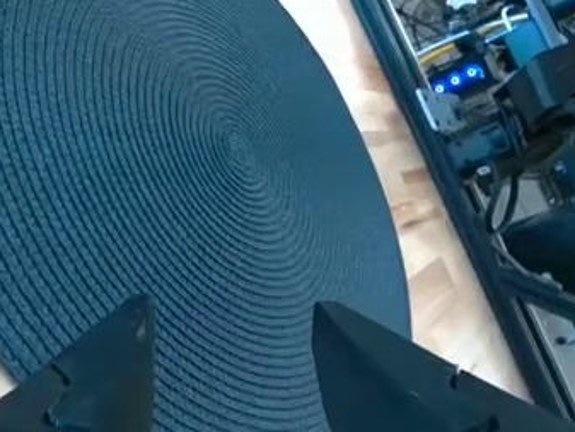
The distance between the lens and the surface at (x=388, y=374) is 3 in.
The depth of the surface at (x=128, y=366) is 3 in.
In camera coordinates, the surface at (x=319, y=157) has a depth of 16 in.
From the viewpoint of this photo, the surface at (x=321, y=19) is 21 in away.
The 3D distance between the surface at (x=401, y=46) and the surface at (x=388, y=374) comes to 25 in.
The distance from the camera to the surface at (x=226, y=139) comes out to 12 in.
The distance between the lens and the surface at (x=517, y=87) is 23 in.
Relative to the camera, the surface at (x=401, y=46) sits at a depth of 26 in.
